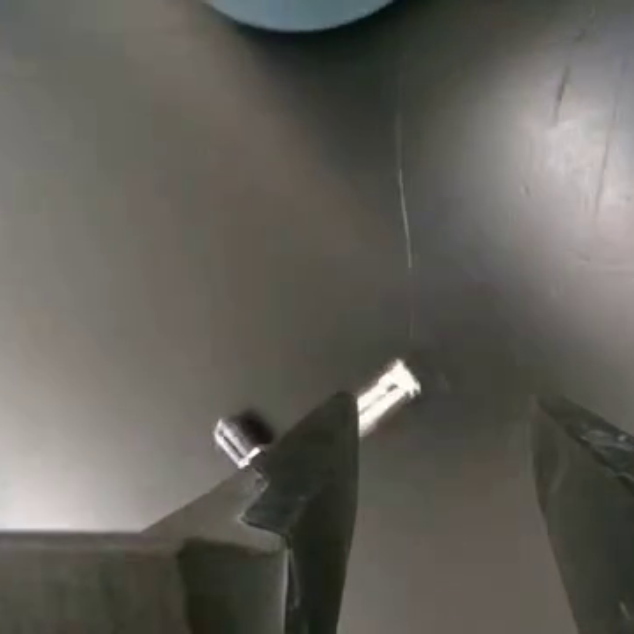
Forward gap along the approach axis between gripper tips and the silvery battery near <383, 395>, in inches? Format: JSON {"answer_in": 1.8}
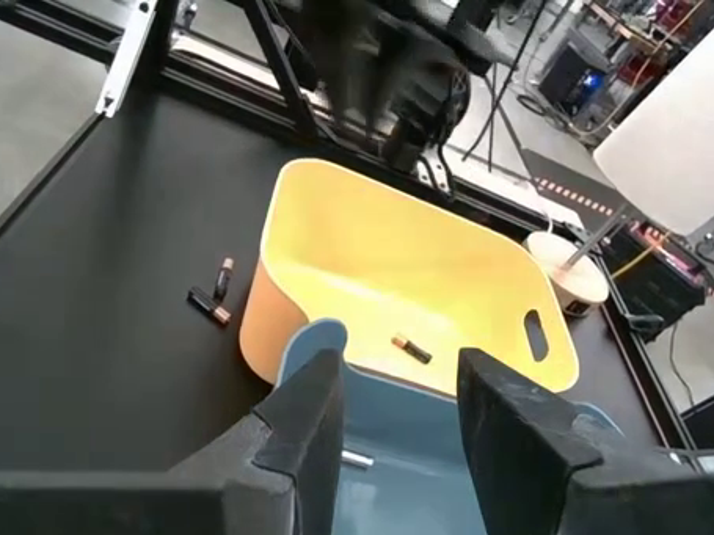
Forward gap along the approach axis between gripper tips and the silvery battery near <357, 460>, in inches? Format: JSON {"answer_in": 9.1}
